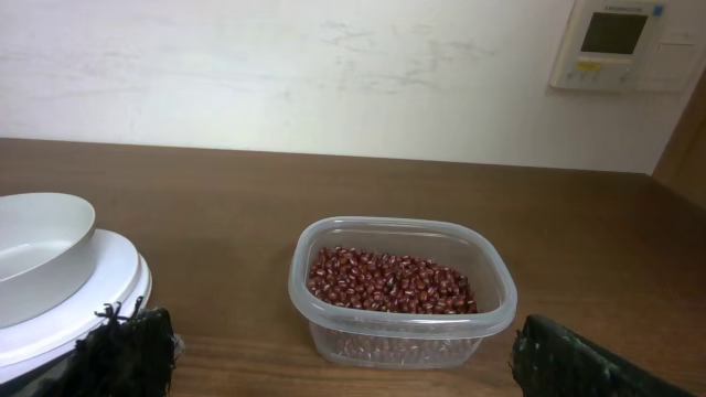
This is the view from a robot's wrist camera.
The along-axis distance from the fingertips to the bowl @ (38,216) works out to 19.0 centimetres.
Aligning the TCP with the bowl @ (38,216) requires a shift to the left.
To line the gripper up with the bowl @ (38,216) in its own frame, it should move 26.2 centimetres left and 6.6 centimetres down.
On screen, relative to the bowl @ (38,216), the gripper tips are lower.
